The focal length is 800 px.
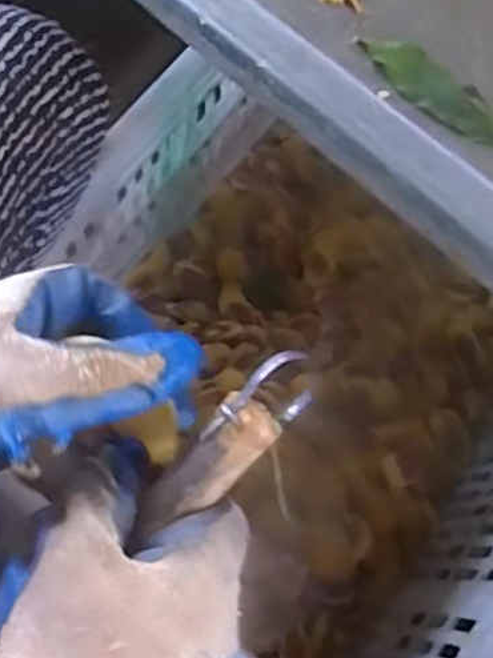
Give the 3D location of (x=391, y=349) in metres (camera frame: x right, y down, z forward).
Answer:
(0.122, 0.017, 0.711)

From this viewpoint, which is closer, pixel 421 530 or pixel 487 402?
pixel 421 530

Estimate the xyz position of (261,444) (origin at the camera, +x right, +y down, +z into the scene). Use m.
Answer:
(0.005, 0.040, 0.284)

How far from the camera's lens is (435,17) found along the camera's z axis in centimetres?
39.5

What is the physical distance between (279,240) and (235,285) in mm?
66

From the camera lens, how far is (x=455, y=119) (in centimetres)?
37.6

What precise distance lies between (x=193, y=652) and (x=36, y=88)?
0.844ft

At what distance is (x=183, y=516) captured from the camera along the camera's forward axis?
0.903 feet

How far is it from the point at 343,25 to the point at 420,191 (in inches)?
5.01

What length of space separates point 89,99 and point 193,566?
0.242 metres

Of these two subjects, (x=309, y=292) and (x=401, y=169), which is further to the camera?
(x=309, y=292)

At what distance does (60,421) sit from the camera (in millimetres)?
260

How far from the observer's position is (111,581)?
245 mm

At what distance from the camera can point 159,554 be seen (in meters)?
0.262

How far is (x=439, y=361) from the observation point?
28.41 inches

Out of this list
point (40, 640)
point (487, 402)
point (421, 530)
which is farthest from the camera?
point (487, 402)

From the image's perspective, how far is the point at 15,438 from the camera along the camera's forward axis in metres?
0.256

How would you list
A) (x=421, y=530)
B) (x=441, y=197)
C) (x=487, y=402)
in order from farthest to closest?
(x=487, y=402), (x=421, y=530), (x=441, y=197)

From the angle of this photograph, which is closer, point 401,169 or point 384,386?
point 401,169

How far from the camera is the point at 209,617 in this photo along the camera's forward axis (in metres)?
0.254

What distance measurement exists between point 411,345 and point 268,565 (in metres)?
0.235

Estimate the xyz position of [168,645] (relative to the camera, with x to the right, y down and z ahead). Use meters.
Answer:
(-0.024, 0.094, 0.243)

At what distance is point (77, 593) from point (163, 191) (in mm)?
418
